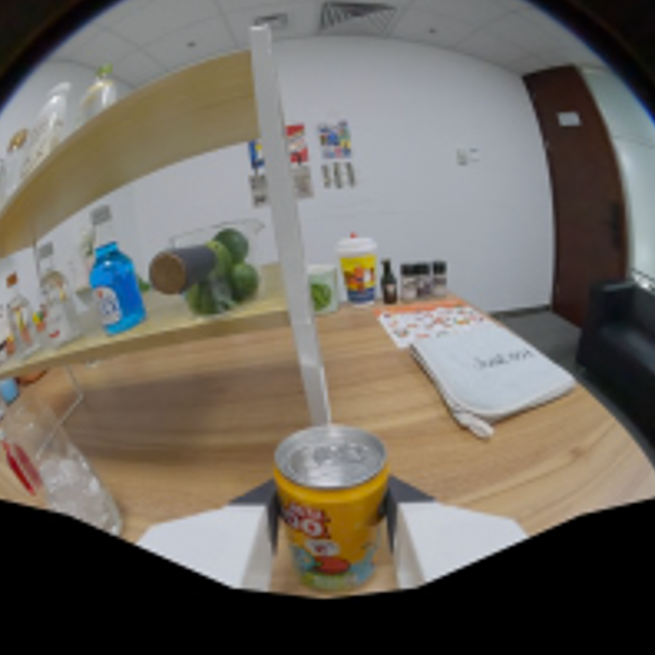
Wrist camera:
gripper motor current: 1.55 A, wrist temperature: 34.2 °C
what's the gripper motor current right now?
the gripper motor current is 1.55 A.

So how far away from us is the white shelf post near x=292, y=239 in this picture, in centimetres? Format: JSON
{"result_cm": 14.5}

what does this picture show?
it's a wide fisheye view of a gripper at a yellow drink can on a wooden table, next to a shelf of bottles in a white-walled room.

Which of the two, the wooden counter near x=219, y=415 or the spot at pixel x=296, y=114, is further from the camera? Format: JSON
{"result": "spot at pixel x=296, y=114"}

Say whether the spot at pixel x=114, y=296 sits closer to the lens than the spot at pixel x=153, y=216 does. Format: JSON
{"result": true}

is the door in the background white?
no, it's dark brown

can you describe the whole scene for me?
a gripper is around a yellow can on a wooden table, with a shelf on the left holding bottles and some round green things in a clear container. further back on the table there's a yellow and white cup, some small dark bottles and a pale pouch with writing on it. behind that is a white wall with a few colourful pictures, plus a dark brown door and a black seat on the right.

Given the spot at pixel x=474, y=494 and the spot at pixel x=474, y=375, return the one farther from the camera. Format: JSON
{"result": "spot at pixel x=474, y=375"}

